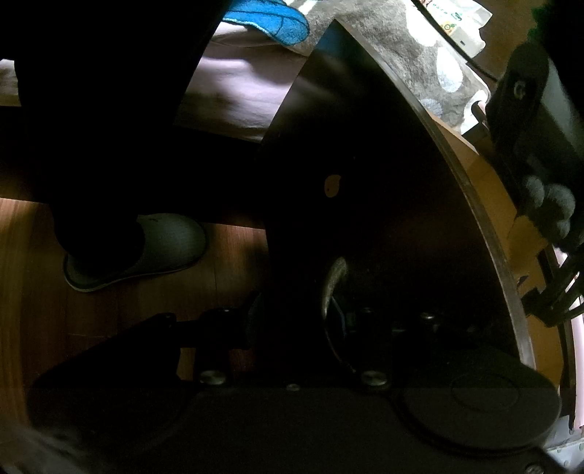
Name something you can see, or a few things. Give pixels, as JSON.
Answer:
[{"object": "wooden floor", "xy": [37, 263]}, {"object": "grey slipper", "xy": [148, 249]}]

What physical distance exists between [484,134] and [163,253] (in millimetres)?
482

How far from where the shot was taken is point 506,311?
67 mm

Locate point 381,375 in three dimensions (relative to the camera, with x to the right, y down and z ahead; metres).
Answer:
(0.021, 0.034, 0.058)

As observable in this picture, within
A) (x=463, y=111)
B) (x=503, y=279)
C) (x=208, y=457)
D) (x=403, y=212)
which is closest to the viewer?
(x=208, y=457)

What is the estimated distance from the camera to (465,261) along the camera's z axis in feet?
0.282

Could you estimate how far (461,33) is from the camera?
291 mm

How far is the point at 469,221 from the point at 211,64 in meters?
0.261

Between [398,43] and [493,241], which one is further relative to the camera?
[398,43]

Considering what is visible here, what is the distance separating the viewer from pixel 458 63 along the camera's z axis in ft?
1.001

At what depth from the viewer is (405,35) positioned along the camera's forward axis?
246 mm

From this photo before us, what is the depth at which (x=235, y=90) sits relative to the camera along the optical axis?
24.9 centimetres

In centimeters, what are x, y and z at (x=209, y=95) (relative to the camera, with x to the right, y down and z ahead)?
(-8.9, -14.9, 24.5)

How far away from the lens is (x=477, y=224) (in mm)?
82

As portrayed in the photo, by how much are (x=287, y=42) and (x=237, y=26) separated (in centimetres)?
5.1

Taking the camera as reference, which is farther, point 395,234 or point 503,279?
point 395,234

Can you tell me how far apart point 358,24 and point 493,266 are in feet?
0.918

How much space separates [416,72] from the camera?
0.295m
